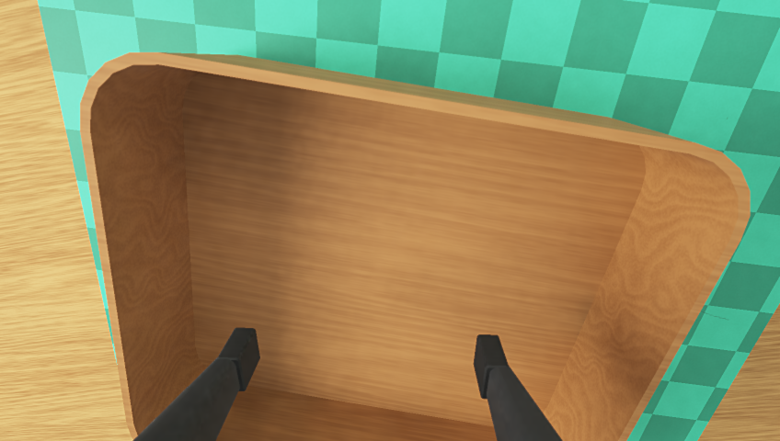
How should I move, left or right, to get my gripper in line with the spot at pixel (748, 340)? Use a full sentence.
To bring the tool in line with the spot at pixel (748, 340), nudge it right.
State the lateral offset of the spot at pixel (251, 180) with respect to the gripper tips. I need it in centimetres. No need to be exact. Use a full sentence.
The TCP must translate sideways to align with the spot at pixel (251, 180), by 5cm to the left.
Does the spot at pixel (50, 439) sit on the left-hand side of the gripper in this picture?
Yes.
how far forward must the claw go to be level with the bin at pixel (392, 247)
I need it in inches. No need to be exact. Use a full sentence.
To be level with the bin at pixel (392, 247), the gripper must still advance 2in.
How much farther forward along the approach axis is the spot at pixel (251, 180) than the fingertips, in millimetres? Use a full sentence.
The forward offset of the spot at pixel (251, 180) from the gripper's fingertips along the approach axis is 51mm.
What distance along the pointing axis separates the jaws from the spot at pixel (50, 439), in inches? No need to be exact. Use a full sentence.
Only counting the approach direction, the spot at pixel (50, 439) is forward of the fingertip plane by 2in.
